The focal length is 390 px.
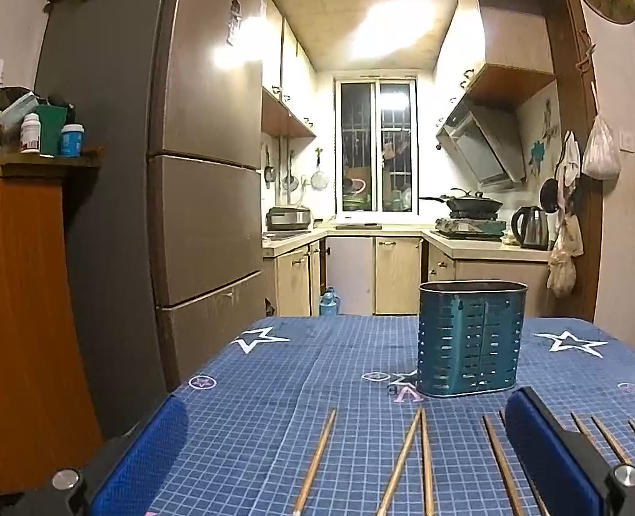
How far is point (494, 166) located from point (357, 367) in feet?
7.103

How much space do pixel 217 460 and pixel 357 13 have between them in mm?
2690

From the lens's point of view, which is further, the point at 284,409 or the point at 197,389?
the point at 197,389

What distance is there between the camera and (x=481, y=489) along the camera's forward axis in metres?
0.268

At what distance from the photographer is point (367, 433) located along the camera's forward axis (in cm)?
38.3

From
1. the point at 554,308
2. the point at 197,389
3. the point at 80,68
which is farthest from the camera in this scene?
the point at 554,308

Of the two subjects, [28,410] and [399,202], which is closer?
[28,410]

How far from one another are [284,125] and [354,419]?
2853 mm

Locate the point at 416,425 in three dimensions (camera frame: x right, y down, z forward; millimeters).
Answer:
(108, 183, 385)

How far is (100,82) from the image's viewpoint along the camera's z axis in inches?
32.39

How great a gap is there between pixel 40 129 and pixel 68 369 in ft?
1.826

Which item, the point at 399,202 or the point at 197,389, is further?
the point at 399,202

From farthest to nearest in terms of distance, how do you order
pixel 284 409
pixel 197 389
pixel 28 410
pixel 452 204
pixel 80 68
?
pixel 452 204, pixel 80 68, pixel 28 410, pixel 197 389, pixel 284 409

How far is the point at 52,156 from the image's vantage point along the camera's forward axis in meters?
0.673

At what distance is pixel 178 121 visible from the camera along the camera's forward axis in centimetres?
82.4

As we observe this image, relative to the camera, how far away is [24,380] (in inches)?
24.20

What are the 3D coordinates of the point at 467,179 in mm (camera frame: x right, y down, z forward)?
(1328, -723, 3234)

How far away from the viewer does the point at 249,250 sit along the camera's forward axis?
4.005 ft

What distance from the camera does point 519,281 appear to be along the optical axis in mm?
1558

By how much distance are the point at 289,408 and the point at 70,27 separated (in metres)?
1.250

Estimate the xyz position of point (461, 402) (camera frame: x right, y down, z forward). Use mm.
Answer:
(178, 178, 431)

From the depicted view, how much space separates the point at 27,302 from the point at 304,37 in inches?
106.40

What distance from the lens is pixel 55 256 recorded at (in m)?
0.742
